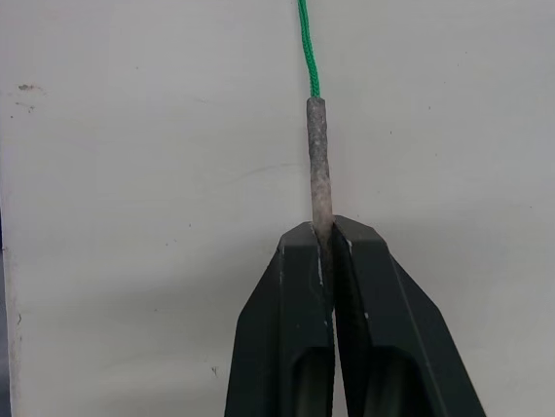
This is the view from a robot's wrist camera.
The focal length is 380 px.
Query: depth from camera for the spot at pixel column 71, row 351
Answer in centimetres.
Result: 10.5
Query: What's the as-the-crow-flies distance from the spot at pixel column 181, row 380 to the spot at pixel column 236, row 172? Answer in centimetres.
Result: 6.0
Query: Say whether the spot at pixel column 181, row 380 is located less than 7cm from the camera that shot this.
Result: No.
